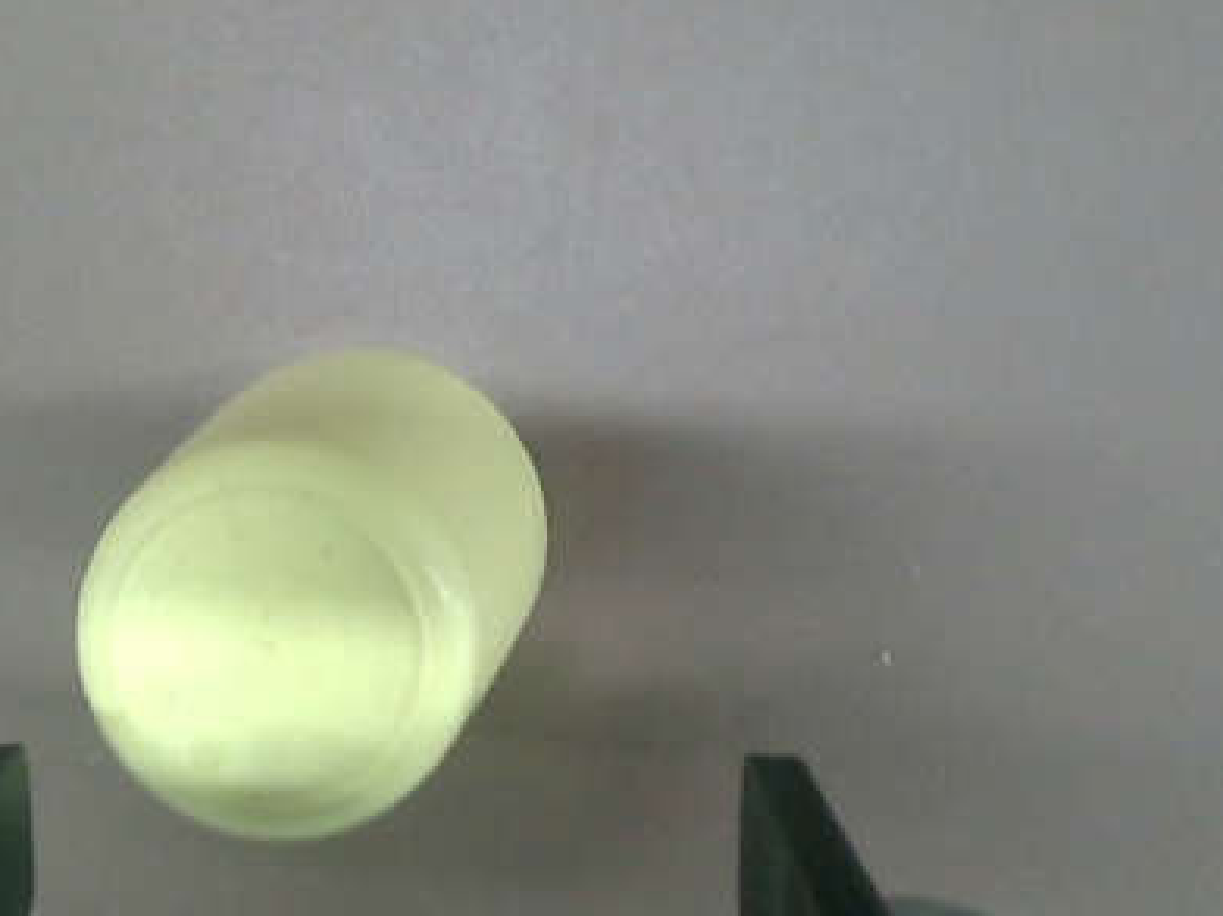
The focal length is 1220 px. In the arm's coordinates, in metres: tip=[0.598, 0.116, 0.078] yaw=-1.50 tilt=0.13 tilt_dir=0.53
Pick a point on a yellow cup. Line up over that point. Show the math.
Yellow cup: at (304, 598)
Going straight down, the gripper lands at: (397, 785)
Gap right in the image ≈ -0.011 m
Gap up in the image ≈ 0.026 m
Image right, in the arm's axes = (cos(yaw), sin(yaw)) = (cos(-1.50), sin(-1.50)) = (0.071, -0.997)
Image up, in the arm's axes = (-sin(yaw), cos(yaw)) = (0.997, 0.071)
Move = gap right · image right + gap up · image up = -0.011 · (0.071, -0.997) + 0.026 · (0.997, 0.071) = (0.025, 0.013) m
Target = tip + move = (0.598, 0.116) + (0.025, 0.013) = (0.623, 0.129) m
Distance to move = √(0.025² + 0.013²) = 0.028 m
Lined up before the move (within 0.02 m)? 0.028 ≥ 0.02, so no
